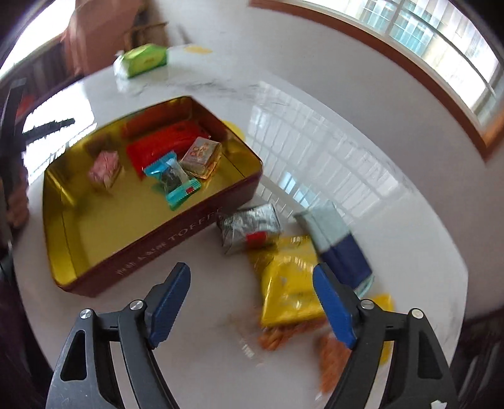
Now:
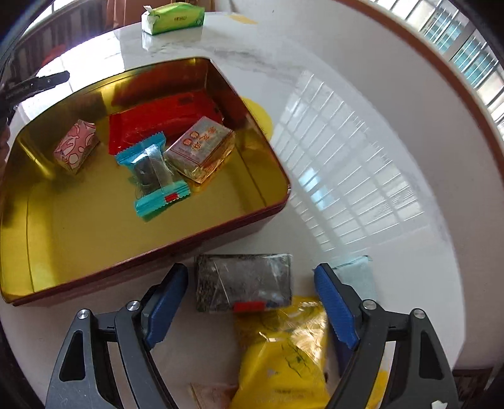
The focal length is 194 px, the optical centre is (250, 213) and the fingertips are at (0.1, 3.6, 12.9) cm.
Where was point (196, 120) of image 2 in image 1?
[193, 140]
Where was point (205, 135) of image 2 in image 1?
[203, 147]
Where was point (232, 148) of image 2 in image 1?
[221, 154]
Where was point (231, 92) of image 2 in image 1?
[212, 116]
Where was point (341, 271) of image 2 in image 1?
[314, 214]
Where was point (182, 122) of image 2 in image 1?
[182, 144]
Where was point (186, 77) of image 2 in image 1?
[176, 112]
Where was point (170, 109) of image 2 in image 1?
[171, 136]
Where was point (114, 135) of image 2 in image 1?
[134, 159]
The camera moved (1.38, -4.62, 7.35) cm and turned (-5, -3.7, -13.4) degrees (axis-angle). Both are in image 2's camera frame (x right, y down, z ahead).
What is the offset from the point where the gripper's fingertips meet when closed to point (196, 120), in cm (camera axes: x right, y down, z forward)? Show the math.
In image 1: (193, 140)
Lens distortion: noticeable, but triangulation still works here
Corrected for the turn = (193, 140) rotated by (5, 3.7, 13.4) degrees = (225, 111)
Disparity in x = 225 - 196 = 29 px
Pixels from centre = 225 - 250 = -25 px
Depth = (focal length * move right - pixels from centre * move ahead) / disparity = (194 * 1.38 - (-25) * 7.35) / 29 = (267.72 - (-183.75)) / 29 = 451.47 / 29 = 15.6 cm
Right of the camera: about -4.9 cm
Down from the camera: about -8.4 cm
Offset = (right, down, depth) - fingertips = (-4.9, -8.4, 15.6) - (0.1, 3.6, 12.9) = (-5.0, -12.0, 2.7) cm
If I closed now, would that point be between the fingertips? no
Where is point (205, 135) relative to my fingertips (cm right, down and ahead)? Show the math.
In image 1: (203, 147)
Lens distortion: small
Corrected for the turn = (203, 147) rotated by (5, 3.7, 13.4) degrees = (233, 120)
Disparity in x = 233 - 205 = 28 px
Pixels from centre = 233 - 250 = -17 px
Depth = (focal length * move right - pixels from centre * move ahead) / disparity = (194 * 1.38 - (-17) * 7.35) / 28 = (267.72 - (-124.95)) / 28 = 392.67 / 28 = 14.0 cm
Right of the camera: about -3.5 cm
Down from the camera: about -6.2 cm
Offset = (right, down, depth) - fingertips = (-3.5, -6.2, 14.0) - (0.1, 3.6, 12.9) = (-3.6, -9.8, 1.1) cm
If I closed now, would that point be between the fingertips? no
